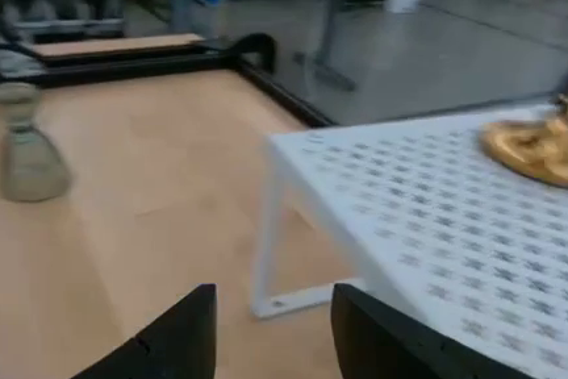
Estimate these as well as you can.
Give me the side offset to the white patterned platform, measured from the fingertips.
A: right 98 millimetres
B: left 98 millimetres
A
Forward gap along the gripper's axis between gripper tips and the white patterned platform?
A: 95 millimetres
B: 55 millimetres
B
